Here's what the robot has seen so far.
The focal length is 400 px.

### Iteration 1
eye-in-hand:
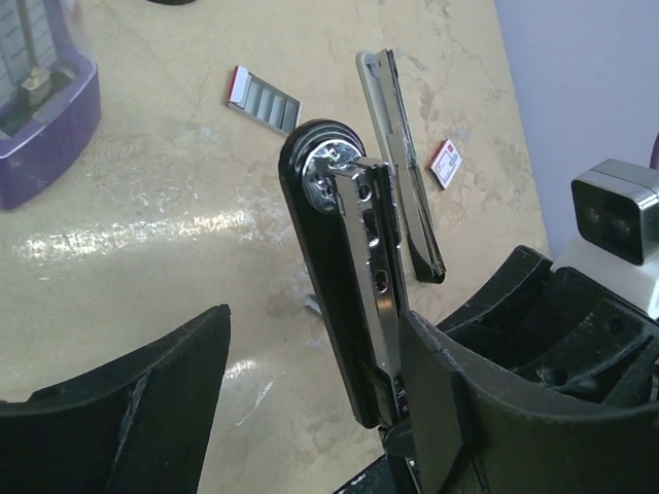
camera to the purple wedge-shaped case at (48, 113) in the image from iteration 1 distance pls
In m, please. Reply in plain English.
The estimated depth of the purple wedge-shaped case at (48, 113) in the image from iteration 1 from the camera is 0.21 metres.

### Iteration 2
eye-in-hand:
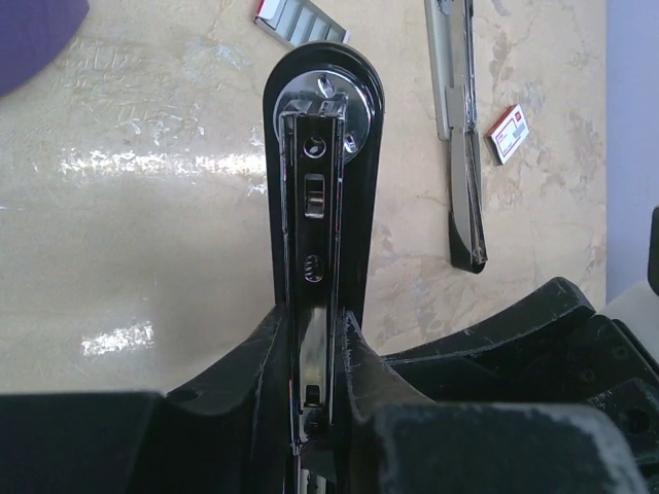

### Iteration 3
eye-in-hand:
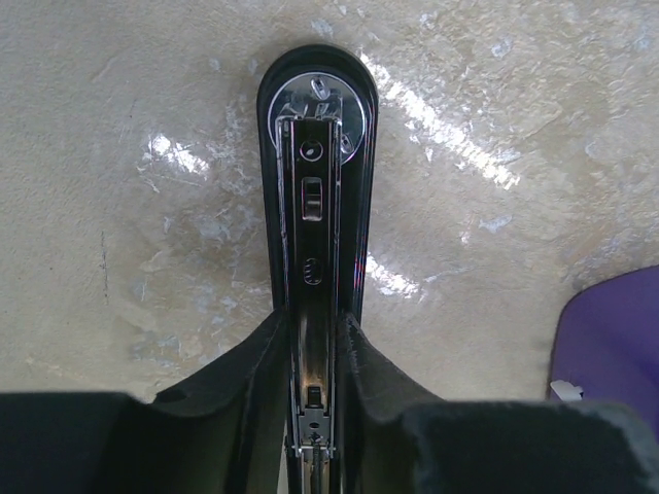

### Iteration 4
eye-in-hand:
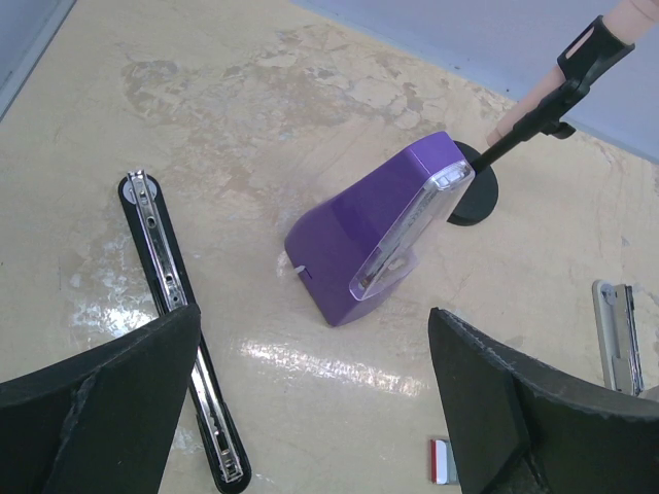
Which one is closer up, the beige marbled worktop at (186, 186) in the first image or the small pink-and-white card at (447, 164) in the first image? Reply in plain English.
Checking the beige marbled worktop at (186, 186) in the first image against the small pink-and-white card at (447, 164) in the first image, the one with less depth is the beige marbled worktop.
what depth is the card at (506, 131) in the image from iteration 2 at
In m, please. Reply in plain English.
The card at (506, 131) in the image from iteration 2 has a depth from the camera of 0.45 metres.

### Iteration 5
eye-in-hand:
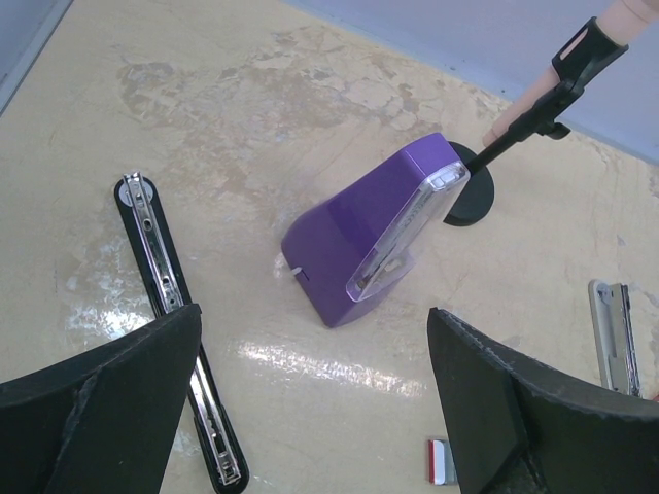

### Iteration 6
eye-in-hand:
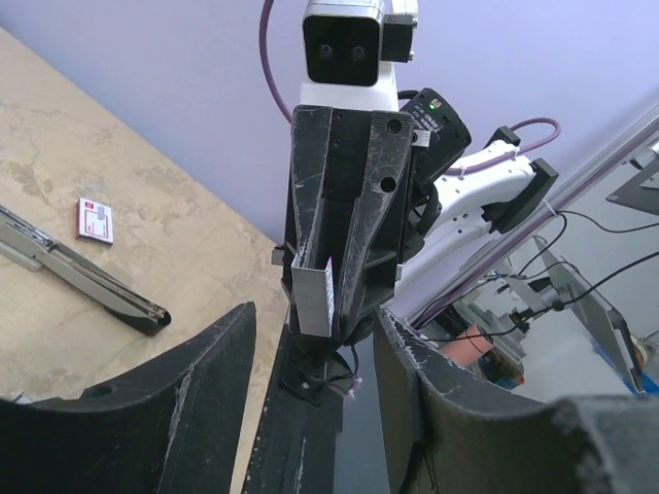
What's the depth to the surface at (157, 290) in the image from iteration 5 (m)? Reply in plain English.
Measured from the camera, the surface at (157, 290) in the image from iteration 5 is 0.34 metres away.
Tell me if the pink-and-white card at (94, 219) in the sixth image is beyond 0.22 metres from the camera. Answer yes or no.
yes
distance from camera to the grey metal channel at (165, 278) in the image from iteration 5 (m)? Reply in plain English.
The camera sees the grey metal channel at (165, 278) in the image from iteration 5 at a depth of 0.34 metres.
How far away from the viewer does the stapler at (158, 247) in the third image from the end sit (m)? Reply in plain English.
The stapler at (158, 247) in the third image from the end is at a depth of 0.35 metres.
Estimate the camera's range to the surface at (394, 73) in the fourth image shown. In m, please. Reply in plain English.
The camera sees the surface at (394, 73) in the fourth image shown at a depth of 0.54 metres.
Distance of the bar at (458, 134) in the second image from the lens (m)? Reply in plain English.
The depth of the bar at (458, 134) in the second image is 0.39 metres.
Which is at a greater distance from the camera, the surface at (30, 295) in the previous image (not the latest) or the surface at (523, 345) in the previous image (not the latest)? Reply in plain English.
Of the surface at (30, 295) in the previous image (not the latest) and the surface at (523, 345) in the previous image (not the latest), the more remote from the camera is the surface at (523, 345) in the previous image (not the latest).
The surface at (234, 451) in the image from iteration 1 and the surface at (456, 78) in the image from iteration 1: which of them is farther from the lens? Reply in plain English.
Comparing the surface at (234, 451) in the image from iteration 1 with the surface at (456, 78) in the image from iteration 1, the object at greater depth is the surface at (456, 78) in the image from iteration 1.
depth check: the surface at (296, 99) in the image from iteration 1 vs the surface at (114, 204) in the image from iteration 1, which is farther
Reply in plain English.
In terms of distance to the camera, between the surface at (296, 99) in the image from iteration 1 and the surface at (114, 204) in the image from iteration 1 the larger belongs to the surface at (296, 99) in the image from iteration 1.
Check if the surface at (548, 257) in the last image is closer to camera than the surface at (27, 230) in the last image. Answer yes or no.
no
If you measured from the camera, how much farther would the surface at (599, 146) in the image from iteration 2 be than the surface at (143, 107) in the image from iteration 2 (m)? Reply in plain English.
With the surface at (143, 107) in the image from iteration 2 set to zero depth, the surface at (599, 146) in the image from iteration 2 sits at 0.37 metres.
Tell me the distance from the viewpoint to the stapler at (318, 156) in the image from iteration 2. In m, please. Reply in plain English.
The distance between the lens and the stapler at (318, 156) in the image from iteration 2 is 0.11 metres.
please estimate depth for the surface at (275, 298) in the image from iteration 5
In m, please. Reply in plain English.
The surface at (275, 298) in the image from iteration 5 appears at a camera distance of 0.39 metres.
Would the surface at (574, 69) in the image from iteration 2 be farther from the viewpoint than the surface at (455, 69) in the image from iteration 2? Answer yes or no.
yes
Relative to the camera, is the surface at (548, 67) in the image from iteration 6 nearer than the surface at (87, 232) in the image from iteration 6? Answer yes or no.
no
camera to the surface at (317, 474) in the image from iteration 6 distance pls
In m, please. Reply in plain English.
Looking through the camera, the surface at (317, 474) in the image from iteration 6 is about 0.47 metres away.
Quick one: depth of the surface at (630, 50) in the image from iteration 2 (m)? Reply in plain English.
The surface at (630, 50) in the image from iteration 2 sits 0.62 metres from the camera.
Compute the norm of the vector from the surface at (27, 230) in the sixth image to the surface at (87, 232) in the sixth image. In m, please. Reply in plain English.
distance from the surface at (27, 230) in the sixth image to the surface at (87, 232) in the sixth image is roughly 0.08 metres
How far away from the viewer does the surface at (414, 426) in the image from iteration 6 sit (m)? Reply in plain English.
The surface at (414, 426) in the image from iteration 6 is at a depth of 0.08 metres.
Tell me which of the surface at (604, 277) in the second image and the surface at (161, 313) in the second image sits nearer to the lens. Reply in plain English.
Measured from the camera, the closer of the surface at (604, 277) in the second image and the surface at (161, 313) in the second image is the surface at (161, 313) in the second image.
